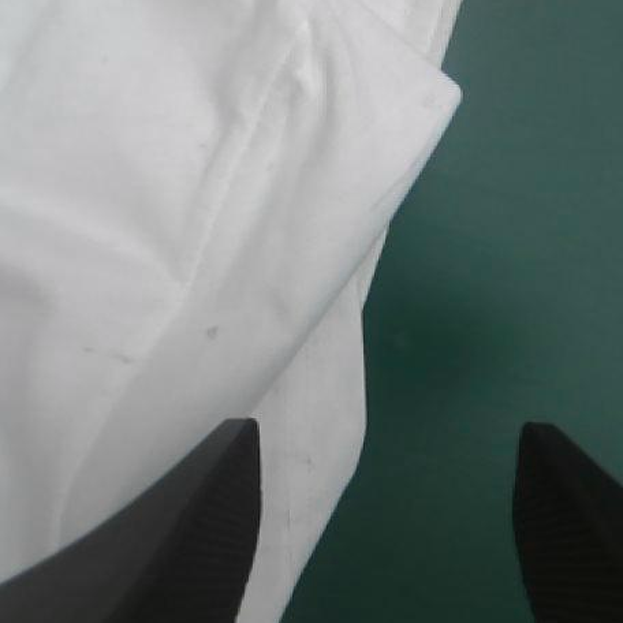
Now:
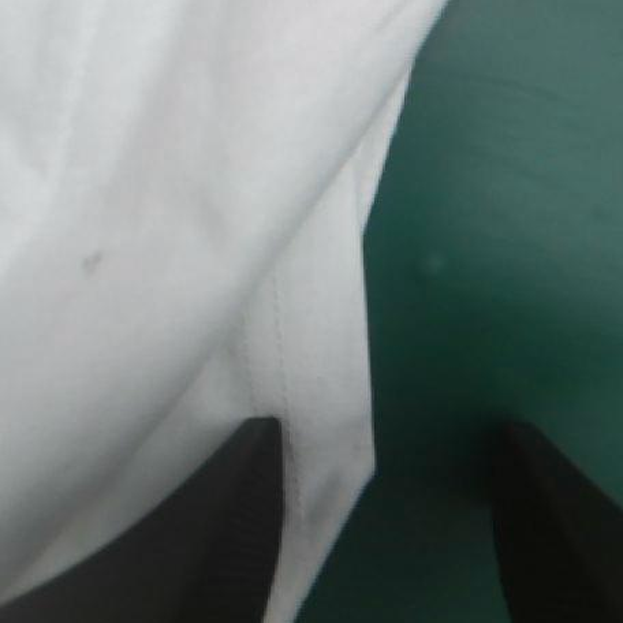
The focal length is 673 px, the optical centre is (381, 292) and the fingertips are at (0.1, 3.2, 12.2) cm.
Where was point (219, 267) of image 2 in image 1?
[282, 333]
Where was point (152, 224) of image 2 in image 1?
[245, 310]
